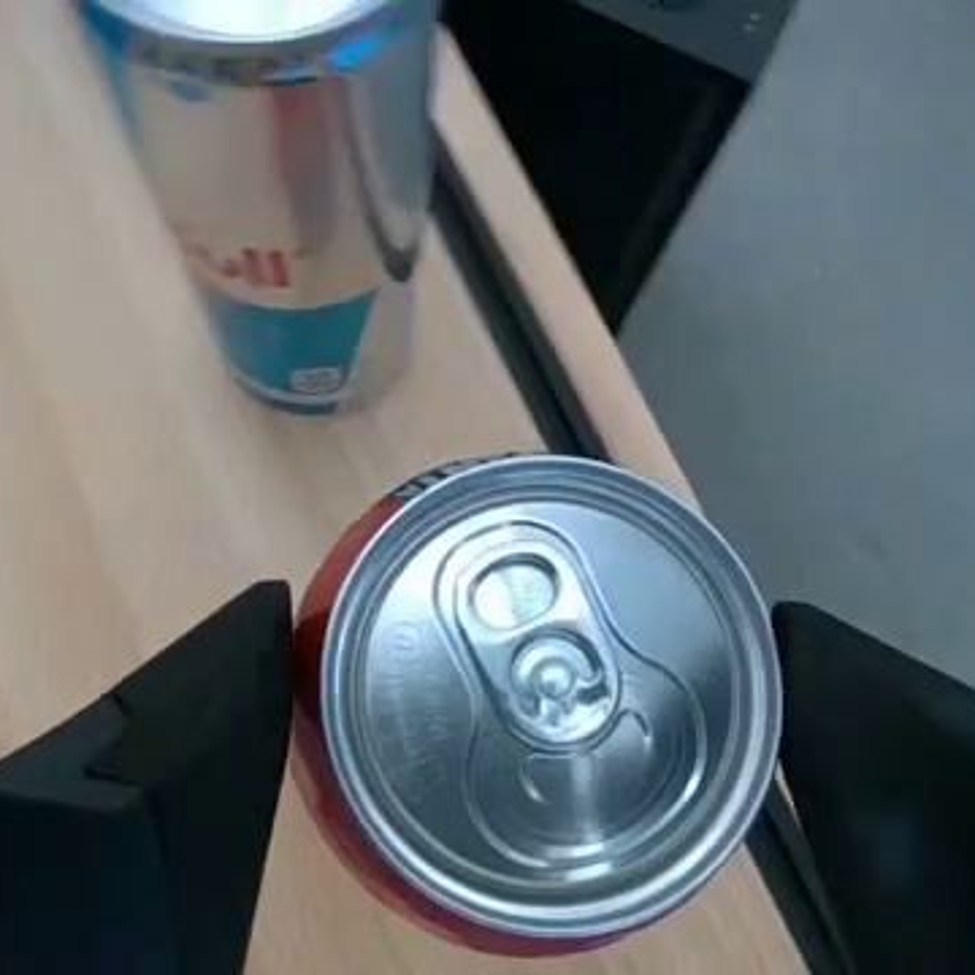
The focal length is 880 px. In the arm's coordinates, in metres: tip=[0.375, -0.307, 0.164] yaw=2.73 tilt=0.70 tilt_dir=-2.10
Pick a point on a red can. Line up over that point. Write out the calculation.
Red can: at (545, 691)
Going straight down, the gripper lands at: (541, 639)
Gap right in the image ≈ -0.002 m
Gap up in the image ≈ -0.007 m
Image right, in the arm's axes = (cos(yaw), sin(yaw)) = (cos(2.73), sin(2.73)) = (-0.916, 0.400)
Image up, in the arm's axes = (-sin(yaw), cos(yaw)) = (-0.400, -0.916)
Move = gap right × image right + gap up × image up = -0.002 × (-0.916, 0.400) + (-0.007) × (-0.400, -0.916) = (0.005, 0.006) m
Goal = tip + move = (0.375, -0.307) + (0.005, 0.006) = (0.380, -0.301) m
Length of the move = √(0.005² + 0.006²) = 0.008 m
Already lined up (within 0.02 m)? 0.008 < 0.02, so yes
